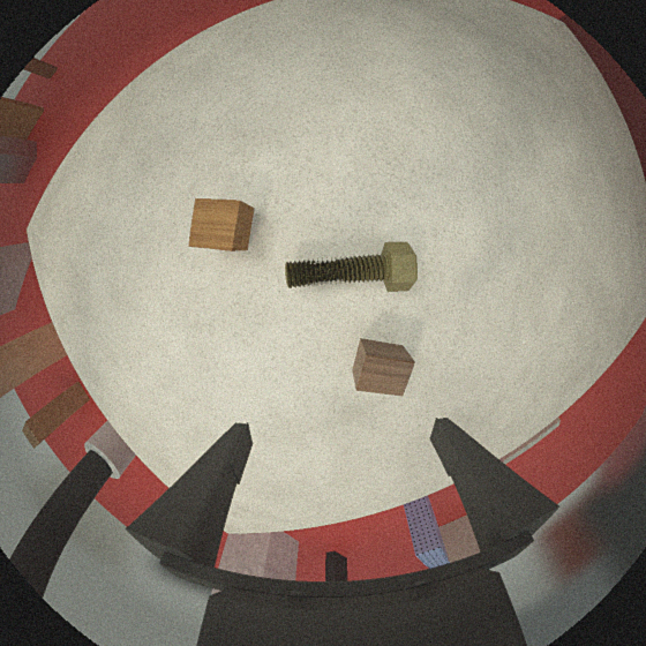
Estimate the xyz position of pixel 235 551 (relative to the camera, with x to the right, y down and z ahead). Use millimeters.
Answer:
(-670, 1761, 1205)

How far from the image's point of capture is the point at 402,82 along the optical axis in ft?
0.425

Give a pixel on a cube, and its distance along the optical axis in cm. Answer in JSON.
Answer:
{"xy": [220, 224], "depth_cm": 14.0}

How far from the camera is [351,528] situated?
1.423m

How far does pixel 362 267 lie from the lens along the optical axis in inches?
6.24

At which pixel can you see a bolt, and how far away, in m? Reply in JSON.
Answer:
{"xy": [358, 269], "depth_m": 0.159}

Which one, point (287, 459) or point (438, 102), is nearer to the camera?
point (438, 102)

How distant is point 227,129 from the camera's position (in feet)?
0.481

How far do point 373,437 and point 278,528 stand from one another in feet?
0.884

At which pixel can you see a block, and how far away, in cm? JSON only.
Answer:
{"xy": [382, 367], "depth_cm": 16.8}

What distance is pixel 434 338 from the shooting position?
7.78 inches

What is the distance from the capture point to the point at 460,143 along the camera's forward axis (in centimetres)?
14.6

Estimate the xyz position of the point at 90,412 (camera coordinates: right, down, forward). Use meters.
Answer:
(-1.766, 0.679, 1.166)

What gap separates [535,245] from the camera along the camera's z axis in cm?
16.8

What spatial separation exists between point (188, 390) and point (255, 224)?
17.5cm

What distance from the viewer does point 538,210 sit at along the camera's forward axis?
0.157m

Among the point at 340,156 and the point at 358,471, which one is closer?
the point at 340,156

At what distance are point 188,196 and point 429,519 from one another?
1298 mm

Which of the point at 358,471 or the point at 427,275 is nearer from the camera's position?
the point at 427,275

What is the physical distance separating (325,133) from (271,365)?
198 mm
